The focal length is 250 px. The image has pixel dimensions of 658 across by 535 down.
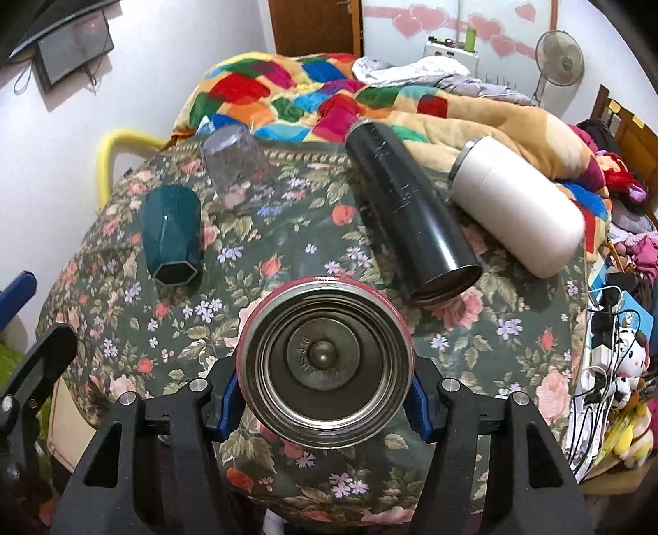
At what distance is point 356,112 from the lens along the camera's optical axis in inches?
19.87

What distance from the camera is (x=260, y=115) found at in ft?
1.713

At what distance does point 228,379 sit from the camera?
0.257ft

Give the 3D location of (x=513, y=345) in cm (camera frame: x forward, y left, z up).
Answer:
(16.5, -16.4, -6.2)

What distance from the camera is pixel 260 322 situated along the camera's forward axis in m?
0.077

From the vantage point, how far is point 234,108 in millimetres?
507

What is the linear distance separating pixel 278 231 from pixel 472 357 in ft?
0.687

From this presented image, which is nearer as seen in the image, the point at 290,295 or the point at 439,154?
the point at 290,295

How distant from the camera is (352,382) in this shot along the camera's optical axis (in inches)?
3.34

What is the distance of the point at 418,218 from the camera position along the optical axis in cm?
16.7

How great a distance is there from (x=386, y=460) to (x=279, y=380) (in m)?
0.126

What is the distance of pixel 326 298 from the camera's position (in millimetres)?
80

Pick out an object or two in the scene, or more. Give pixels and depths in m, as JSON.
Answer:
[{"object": "red steel-lined flask cup", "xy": [327, 362], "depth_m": 0.085}]

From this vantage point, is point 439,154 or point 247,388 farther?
point 439,154

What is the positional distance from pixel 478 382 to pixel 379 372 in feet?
0.446

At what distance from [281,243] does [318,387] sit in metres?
0.175

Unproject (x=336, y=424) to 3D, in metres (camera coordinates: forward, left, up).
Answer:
(0.079, -0.005, -0.054)
